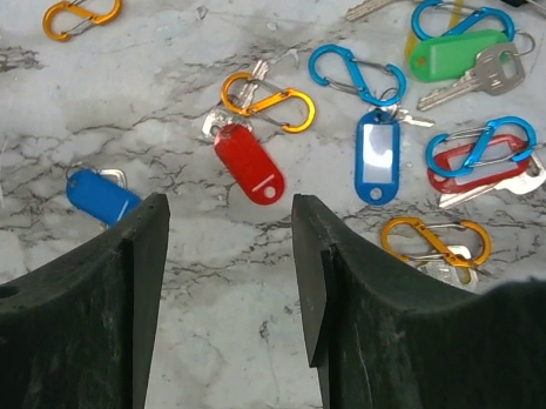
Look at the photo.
**In this gripper-camera view, which is farther from the fingertips: the blue key tag at (378, 132) or the silver key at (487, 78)? Return JSON.**
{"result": "silver key"}

**Pick the one farther from the gripper's fingertips: the green tag at (443, 58) or the red tag at (242, 154)? Return JSON.**
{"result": "green tag"}

